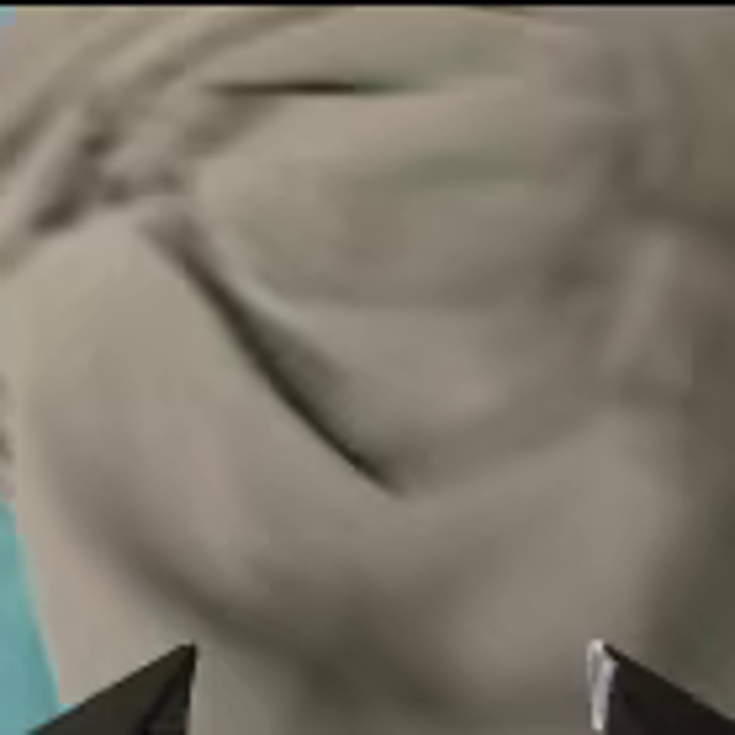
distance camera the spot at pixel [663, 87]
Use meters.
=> 0.299 meters or so.
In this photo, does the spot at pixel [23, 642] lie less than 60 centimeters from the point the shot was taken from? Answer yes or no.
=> yes
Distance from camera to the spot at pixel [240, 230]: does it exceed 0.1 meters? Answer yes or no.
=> yes
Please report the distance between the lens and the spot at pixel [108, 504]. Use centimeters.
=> The spot at pixel [108, 504] sits about 30.9 centimeters away.
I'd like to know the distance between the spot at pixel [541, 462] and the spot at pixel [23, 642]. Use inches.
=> About 5.3 inches.
